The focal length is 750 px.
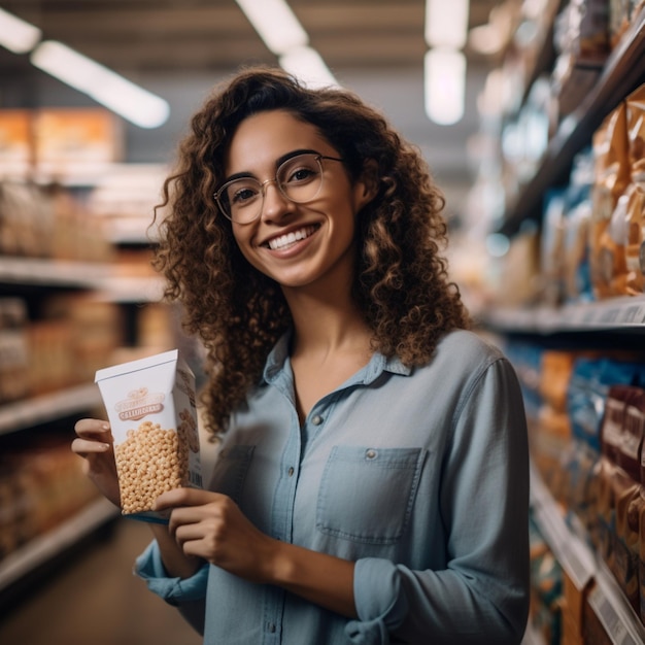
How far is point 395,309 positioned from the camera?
1426 millimetres

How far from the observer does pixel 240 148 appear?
141cm

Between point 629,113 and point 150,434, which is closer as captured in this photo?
point 150,434

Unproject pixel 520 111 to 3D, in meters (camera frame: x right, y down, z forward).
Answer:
(0.90, -0.96, 3.39)

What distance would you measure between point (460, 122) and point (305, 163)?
11.0 meters

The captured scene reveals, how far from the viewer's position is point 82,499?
4.44m

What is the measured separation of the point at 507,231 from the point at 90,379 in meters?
2.72

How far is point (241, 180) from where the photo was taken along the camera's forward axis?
1395mm

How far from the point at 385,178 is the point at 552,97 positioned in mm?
1147

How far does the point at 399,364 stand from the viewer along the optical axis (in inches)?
52.2

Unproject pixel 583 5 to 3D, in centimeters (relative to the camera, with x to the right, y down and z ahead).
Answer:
(59, -72, 170)

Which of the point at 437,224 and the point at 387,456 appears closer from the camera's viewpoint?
the point at 387,456

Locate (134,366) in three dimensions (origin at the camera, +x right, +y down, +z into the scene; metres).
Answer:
(-0.30, 0.07, 1.20)

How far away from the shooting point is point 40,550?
3629 mm

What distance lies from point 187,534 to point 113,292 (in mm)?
5421

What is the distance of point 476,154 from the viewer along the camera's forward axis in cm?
776

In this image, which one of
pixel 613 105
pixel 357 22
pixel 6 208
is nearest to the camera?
pixel 613 105

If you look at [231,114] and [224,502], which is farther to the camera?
[231,114]

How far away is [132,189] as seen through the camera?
6.15 meters

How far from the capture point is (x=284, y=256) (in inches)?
53.7

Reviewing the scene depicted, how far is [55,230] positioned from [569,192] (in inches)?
117

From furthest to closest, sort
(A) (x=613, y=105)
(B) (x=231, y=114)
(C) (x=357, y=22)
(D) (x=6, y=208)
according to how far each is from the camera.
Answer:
(C) (x=357, y=22) > (D) (x=6, y=208) > (A) (x=613, y=105) > (B) (x=231, y=114)

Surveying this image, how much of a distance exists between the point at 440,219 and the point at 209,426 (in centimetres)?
66
